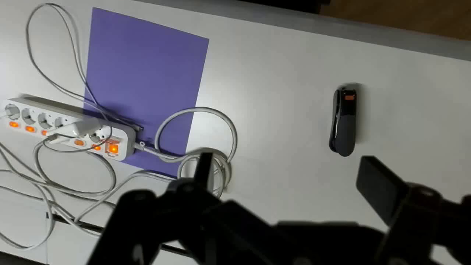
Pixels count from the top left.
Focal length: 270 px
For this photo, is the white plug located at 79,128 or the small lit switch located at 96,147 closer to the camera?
The white plug is nearer.
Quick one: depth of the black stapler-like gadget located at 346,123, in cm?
Depth: 50.3cm.
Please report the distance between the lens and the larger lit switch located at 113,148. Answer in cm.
About 60.4cm from the camera.
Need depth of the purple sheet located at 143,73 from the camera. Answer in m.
0.589m from the camera.
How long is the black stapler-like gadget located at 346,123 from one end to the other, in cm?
around 12.8cm
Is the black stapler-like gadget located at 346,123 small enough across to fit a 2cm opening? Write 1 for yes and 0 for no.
0
